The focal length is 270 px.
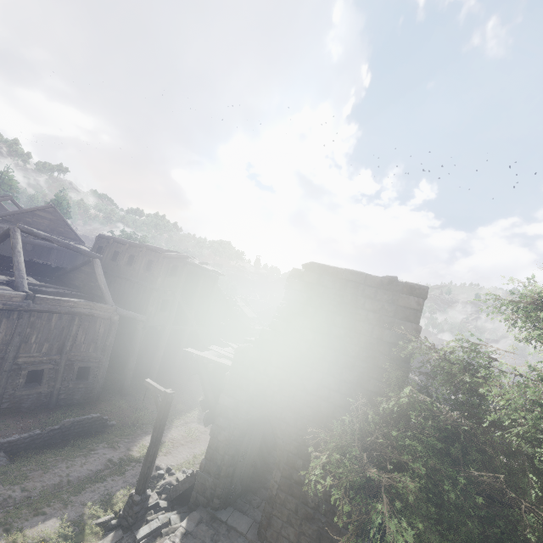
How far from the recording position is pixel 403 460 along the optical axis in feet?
12.8

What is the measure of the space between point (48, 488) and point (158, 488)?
3908 mm

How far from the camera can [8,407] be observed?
1337 centimetres

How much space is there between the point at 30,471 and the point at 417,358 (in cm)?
3890

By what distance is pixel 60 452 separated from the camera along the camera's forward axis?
1158 centimetres

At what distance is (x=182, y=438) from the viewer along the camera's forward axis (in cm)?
1591

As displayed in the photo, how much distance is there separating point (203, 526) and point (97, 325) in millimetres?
12280

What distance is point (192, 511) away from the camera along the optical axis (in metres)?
10.1

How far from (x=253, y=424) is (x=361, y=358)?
16.6ft

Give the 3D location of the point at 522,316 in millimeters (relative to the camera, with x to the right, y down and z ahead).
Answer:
(5714, 1034, 6188)

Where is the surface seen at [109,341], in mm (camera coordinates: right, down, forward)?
(-10304, 4439, 17219)

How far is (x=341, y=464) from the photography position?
3.91 metres

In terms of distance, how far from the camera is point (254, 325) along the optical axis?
118 ft

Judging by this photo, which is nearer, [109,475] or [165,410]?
[165,410]

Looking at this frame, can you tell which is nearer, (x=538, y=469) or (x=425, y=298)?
(x=538, y=469)

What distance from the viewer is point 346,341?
931 cm

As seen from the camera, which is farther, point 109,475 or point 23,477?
point 109,475

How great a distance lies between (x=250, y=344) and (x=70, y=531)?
804cm

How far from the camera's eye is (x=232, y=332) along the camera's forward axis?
1337 inches

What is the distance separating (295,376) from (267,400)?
1390mm

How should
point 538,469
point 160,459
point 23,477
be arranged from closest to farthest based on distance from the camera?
1. point 538,469
2. point 23,477
3. point 160,459

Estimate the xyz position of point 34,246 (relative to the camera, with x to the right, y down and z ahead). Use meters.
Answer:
(-24.54, -2.59, 28.09)

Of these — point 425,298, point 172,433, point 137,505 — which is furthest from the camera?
point 172,433
